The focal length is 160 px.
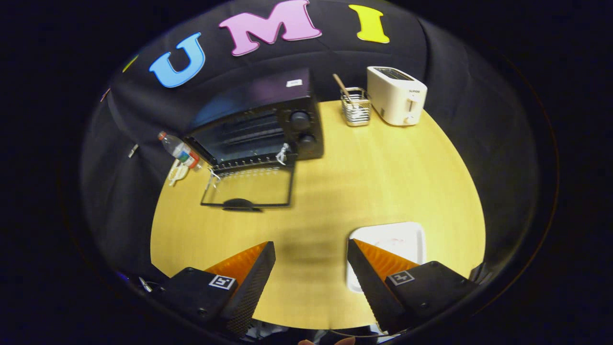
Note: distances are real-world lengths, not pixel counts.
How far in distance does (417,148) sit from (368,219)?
10.49 inches

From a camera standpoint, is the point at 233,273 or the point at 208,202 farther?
the point at 208,202

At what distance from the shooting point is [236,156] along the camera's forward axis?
1.408ft

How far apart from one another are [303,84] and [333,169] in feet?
0.772

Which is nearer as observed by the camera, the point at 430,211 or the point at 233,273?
the point at 233,273

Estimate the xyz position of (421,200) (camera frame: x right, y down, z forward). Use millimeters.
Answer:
(244, 53, 281)

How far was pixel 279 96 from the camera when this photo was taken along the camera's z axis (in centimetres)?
25.4

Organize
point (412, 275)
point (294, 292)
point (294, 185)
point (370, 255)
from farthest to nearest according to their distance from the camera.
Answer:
point (294, 185), point (294, 292), point (370, 255), point (412, 275)

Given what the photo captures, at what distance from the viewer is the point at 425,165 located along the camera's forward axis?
0.320 meters

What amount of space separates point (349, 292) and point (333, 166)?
327 millimetres

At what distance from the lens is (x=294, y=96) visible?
24.3 centimetres

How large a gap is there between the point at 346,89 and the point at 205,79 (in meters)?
0.615

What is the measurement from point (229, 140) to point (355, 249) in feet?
1.609

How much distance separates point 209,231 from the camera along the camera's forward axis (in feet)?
1.146

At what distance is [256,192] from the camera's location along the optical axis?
0.382 m

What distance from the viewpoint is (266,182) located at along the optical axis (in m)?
0.392

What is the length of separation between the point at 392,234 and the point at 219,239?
40.9 cm

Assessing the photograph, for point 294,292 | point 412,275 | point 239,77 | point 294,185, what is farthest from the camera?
point 239,77

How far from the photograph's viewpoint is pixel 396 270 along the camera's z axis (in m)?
0.076

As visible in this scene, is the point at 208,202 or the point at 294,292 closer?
the point at 294,292

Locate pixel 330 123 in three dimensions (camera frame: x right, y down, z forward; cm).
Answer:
(6.4, -20.3, 47.0)

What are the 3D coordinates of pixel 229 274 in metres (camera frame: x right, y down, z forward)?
(-0.055, 0.075, 0.077)

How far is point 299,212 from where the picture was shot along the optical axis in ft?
1.100
